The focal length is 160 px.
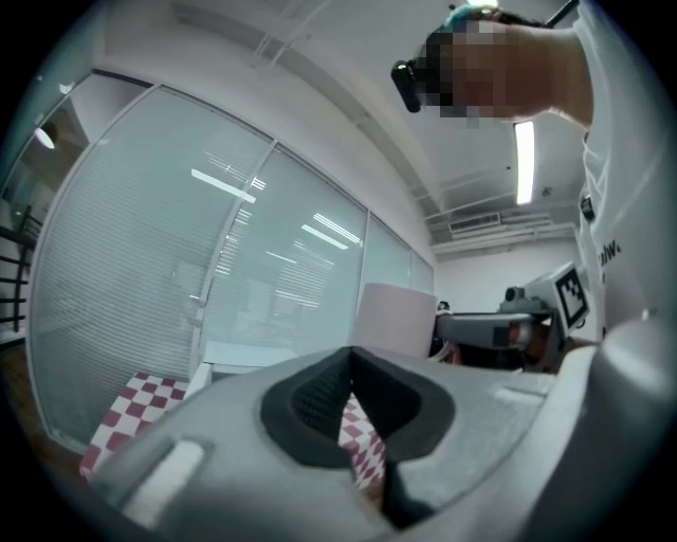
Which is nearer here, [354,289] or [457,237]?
[354,289]

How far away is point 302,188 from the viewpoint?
4.145ft

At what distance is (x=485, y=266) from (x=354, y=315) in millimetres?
3135

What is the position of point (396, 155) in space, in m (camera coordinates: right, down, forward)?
(0.931, -1.911, 2.256)

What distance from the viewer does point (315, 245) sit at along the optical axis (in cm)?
130.1

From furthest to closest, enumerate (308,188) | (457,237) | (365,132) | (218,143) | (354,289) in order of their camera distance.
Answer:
(457,237) > (365,132) > (354,289) > (308,188) > (218,143)

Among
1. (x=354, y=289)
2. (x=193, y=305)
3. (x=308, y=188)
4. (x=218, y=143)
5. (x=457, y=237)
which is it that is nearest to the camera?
(x=193, y=305)

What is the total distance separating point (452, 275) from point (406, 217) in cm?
174.8

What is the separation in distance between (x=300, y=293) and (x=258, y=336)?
417 millimetres

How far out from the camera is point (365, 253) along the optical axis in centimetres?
171.6

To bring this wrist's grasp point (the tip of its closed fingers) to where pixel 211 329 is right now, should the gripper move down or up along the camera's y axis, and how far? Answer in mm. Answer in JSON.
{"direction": "down", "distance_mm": 291}

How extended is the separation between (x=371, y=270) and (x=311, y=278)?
77.8 centimetres

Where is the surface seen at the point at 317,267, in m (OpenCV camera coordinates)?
(-0.184, -0.016, 1.289)

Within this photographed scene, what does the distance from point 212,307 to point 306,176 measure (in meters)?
1.268

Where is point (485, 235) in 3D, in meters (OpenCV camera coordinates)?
(2.723, -0.635, 2.367)

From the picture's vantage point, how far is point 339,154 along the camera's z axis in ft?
5.228

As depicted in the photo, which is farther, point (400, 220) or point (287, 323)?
point (400, 220)

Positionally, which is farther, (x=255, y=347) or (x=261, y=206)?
(x=261, y=206)

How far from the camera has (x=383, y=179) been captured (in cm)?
216.4

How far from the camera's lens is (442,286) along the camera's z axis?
3.114 m

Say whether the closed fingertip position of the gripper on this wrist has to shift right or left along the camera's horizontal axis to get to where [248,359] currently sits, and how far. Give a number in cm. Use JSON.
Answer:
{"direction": "left", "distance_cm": 45.1}

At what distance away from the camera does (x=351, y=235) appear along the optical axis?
63.14 inches

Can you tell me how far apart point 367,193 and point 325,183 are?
64.1 centimetres

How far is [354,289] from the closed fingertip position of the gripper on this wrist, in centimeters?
145.1

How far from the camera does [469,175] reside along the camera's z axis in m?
2.008

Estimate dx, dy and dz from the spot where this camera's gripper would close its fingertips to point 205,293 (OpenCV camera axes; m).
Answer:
(-0.760, 0.084, 0.622)

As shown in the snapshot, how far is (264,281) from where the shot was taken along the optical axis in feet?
3.254
